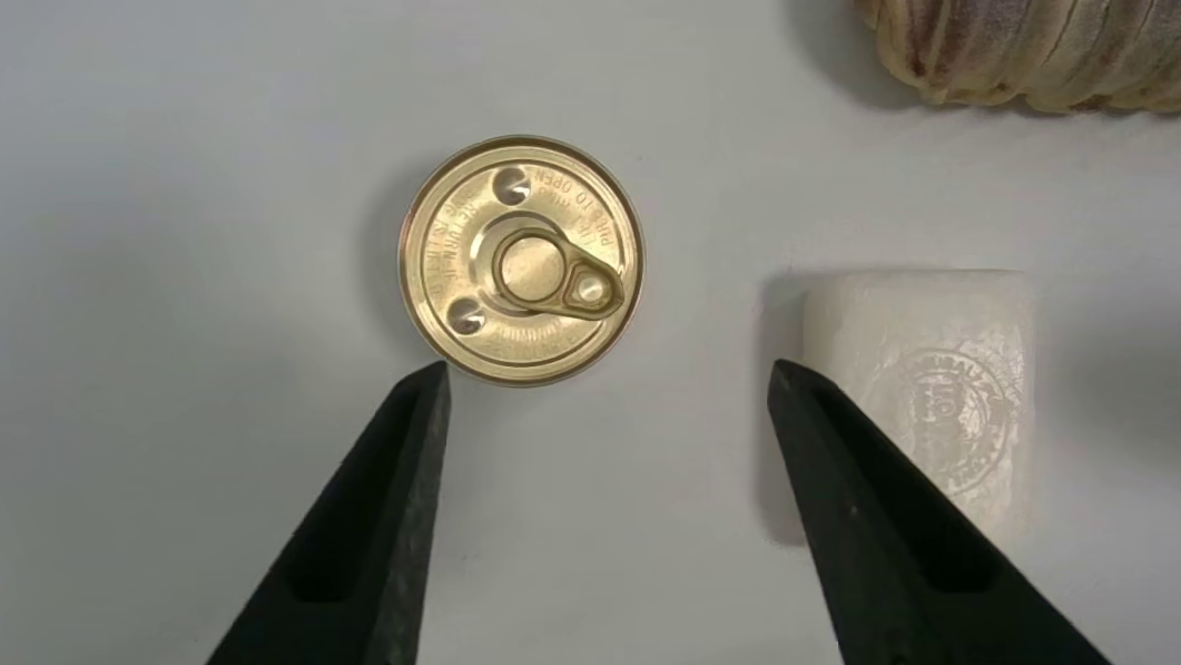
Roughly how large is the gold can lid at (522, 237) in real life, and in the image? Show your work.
Real size ~ 6.6 cm
Edge pixels: (522, 136), (522, 384)
Apparent size = 384 - 136 = 248 px
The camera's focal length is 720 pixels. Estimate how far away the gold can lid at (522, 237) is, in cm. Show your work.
Distance from the camera = focal length * real size / apparent size = 720 * 6.6 / 248 = 19.2 cm
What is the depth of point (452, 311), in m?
0.20
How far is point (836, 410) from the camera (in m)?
0.12
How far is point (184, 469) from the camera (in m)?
0.24
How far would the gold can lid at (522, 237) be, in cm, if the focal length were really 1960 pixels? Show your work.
Distance from the camera = focal length * real size / apparent size = 1960 * 6.6 / 248 = 52.2 cm
